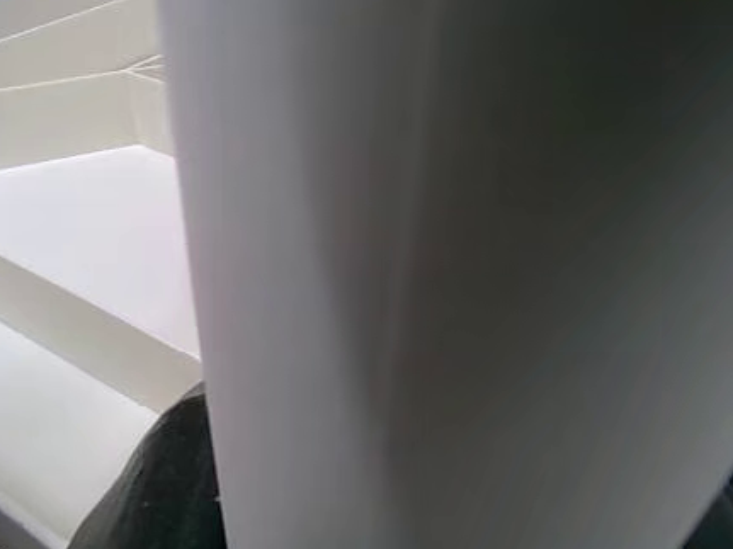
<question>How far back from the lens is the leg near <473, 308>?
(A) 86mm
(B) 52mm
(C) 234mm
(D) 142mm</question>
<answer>B</answer>
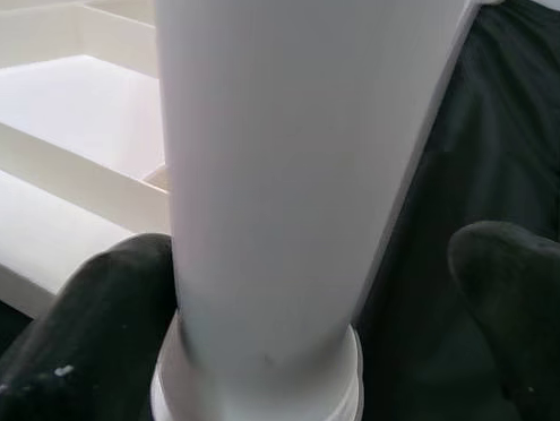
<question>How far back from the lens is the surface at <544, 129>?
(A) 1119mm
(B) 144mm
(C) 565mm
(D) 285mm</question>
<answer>D</answer>
